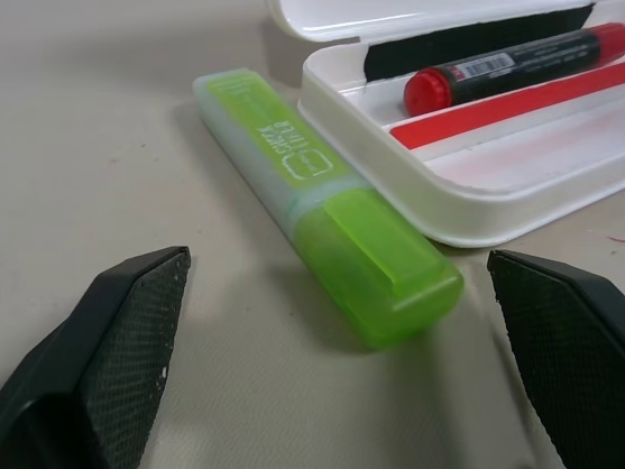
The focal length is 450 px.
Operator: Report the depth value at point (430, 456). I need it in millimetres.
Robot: Roughly 80 millimetres.
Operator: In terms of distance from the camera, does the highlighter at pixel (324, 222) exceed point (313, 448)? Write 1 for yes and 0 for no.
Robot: 1
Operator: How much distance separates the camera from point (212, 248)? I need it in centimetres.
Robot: Roughly 11.6 centimetres.
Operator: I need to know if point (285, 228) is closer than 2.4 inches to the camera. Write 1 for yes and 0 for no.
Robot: 0
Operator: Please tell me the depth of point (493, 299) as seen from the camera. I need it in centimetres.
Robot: Roughly 10.7 centimetres.
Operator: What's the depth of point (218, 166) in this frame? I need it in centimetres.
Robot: Roughly 14.2 centimetres.
